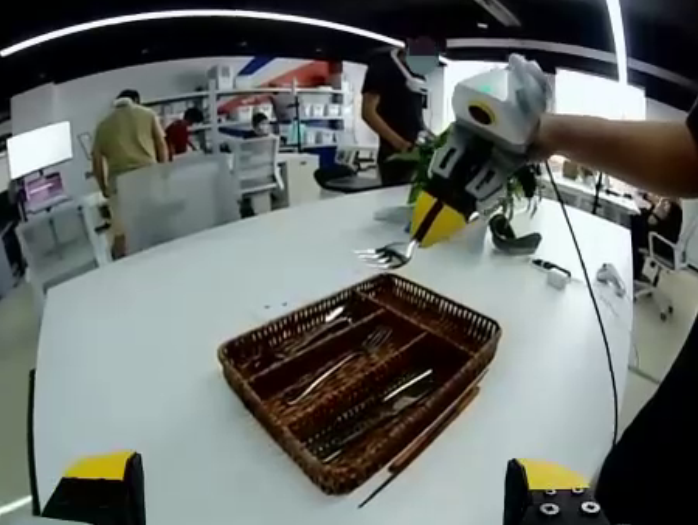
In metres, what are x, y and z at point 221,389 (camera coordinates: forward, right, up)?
(0.397, -0.174, -0.170)

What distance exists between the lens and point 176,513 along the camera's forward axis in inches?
8.67

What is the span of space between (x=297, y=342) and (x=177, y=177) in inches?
37.47

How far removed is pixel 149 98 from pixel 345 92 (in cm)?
322.3

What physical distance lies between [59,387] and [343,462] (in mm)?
453

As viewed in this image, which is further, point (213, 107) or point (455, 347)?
point (213, 107)

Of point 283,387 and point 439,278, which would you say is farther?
point 439,278

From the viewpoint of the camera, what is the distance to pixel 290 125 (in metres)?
3.963

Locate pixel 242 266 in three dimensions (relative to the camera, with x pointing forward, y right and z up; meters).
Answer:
(0.758, -0.254, -0.006)

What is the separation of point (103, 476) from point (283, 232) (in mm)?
944

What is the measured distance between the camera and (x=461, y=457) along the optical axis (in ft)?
1.008

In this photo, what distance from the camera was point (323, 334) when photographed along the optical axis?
19.65 inches

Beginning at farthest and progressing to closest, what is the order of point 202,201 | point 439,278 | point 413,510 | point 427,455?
point 202,201 > point 439,278 > point 427,455 > point 413,510

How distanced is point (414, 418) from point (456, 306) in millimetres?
252

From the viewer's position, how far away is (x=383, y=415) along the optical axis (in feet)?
1.190

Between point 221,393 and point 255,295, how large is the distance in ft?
0.879

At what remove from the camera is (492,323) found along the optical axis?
473 mm

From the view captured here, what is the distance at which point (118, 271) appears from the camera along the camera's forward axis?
75.1 centimetres

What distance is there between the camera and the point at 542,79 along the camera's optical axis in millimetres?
210

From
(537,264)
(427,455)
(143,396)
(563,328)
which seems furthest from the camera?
(537,264)

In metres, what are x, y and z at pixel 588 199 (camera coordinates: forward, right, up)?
(2.536, 2.336, 0.687)

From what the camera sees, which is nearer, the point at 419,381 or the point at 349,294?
the point at 419,381

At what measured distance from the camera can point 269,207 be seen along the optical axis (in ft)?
10.840
